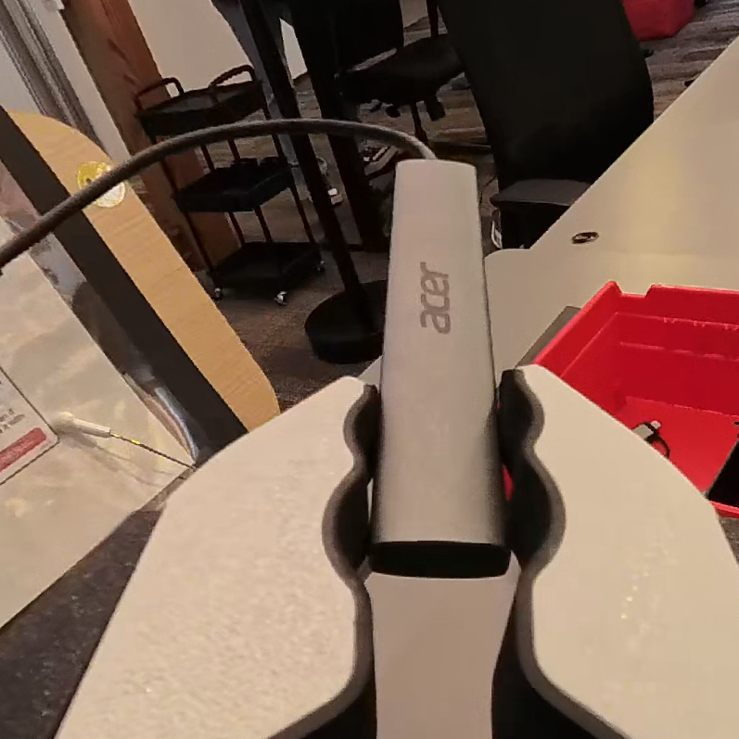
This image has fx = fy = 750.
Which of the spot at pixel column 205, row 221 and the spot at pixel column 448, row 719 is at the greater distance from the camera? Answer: spot at pixel column 205, row 221
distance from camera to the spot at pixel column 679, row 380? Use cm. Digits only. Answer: 56.7
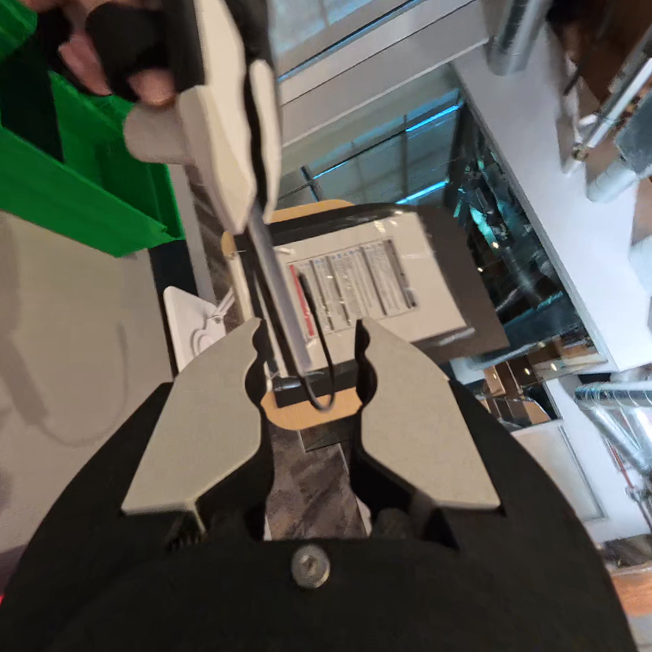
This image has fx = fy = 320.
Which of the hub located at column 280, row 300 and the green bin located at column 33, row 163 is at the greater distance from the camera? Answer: green bin
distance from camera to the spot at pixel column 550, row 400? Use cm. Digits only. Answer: 353.0
